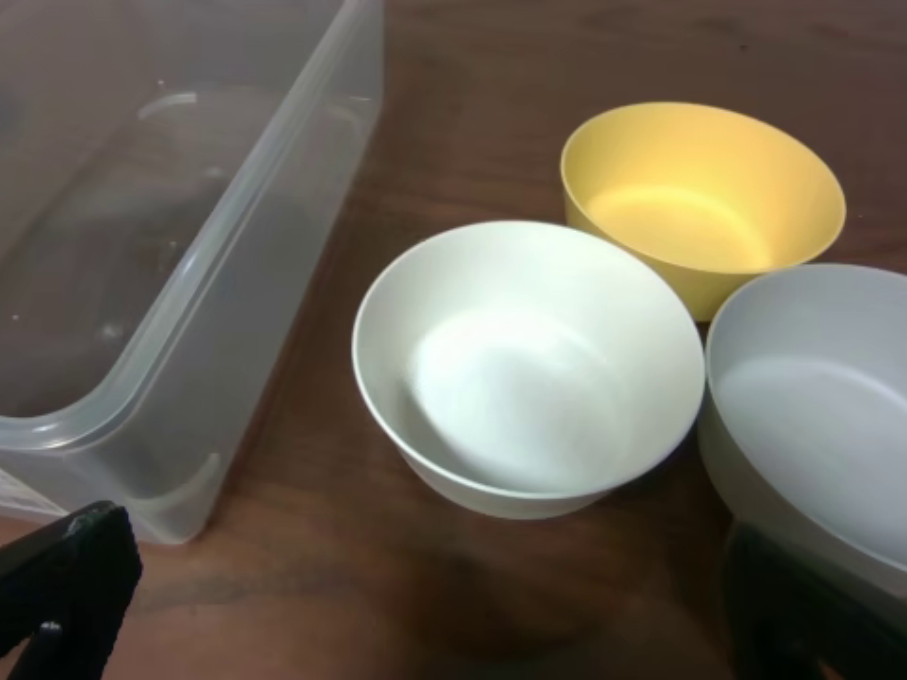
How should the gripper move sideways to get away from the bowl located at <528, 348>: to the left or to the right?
left
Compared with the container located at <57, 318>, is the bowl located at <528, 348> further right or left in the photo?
right
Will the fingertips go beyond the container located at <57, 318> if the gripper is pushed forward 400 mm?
Yes
